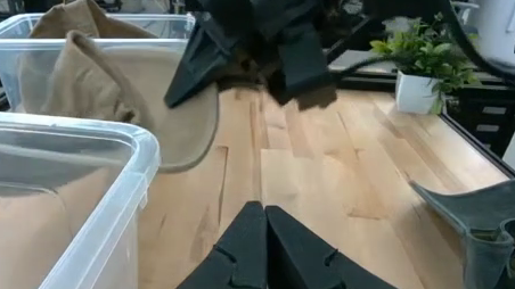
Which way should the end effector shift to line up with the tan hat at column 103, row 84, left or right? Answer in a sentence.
Pretty sure it's left.
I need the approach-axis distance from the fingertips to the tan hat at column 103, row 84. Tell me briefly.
About 243 mm along the axis.
